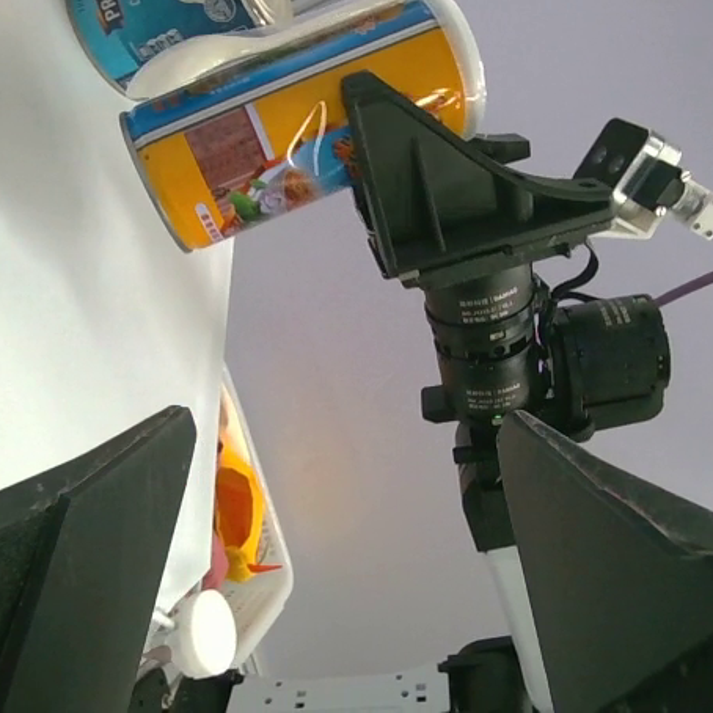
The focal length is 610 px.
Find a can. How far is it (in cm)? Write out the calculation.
Position in the image: (236, 148)
Endpoints: (146, 186), (476, 48)
Size in the image = sqrt((476 - 146)^2 + (186 - 48)^2) = 358 px
Physical size ≈ 14.4 cm
Distance from the camera = focal length * physical size / size in the image = 610 * 14.4 / 358 = 24.5 cm
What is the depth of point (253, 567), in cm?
74.2
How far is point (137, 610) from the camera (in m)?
0.12
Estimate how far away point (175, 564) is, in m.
0.27
